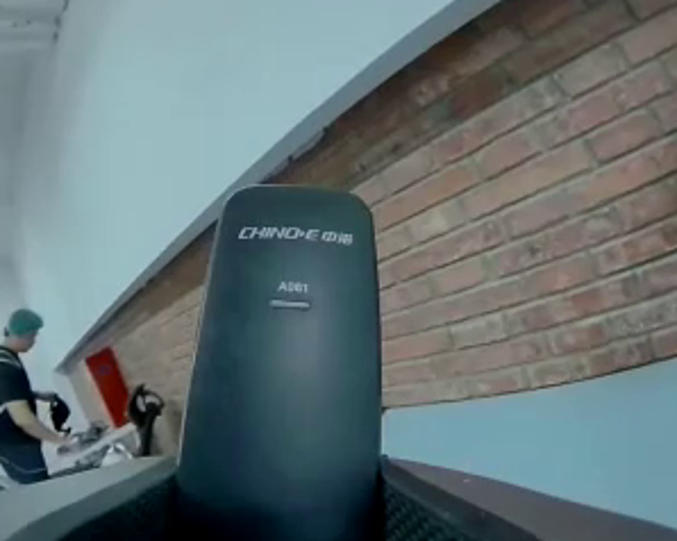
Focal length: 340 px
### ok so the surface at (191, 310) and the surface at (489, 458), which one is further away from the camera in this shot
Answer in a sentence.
In terms of distance to the camera, between the surface at (191, 310) and the surface at (489, 458) the larger belongs to the surface at (191, 310).

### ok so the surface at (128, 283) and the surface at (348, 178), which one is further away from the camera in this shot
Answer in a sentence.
In terms of distance to the camera, between the surface at (128, 283) and the surface at (348, 178) the larger belongs to the surface at (128, 283).

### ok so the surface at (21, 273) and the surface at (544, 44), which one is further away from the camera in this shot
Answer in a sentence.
In terms of distance to the camera, between the surface at (21, 273) and the surface at (544, 44) the larger belongs to the surface at (21, 273).

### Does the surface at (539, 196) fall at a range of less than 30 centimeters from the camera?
no

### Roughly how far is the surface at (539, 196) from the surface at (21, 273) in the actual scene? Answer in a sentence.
From the surface at (539, 196) to the surface at (21, 273) it is 472.3 centimeters.

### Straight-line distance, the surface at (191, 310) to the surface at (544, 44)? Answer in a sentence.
The surface at (191, 310) and the surface at (544, 44) sit about 133.4 centimeters from each other.

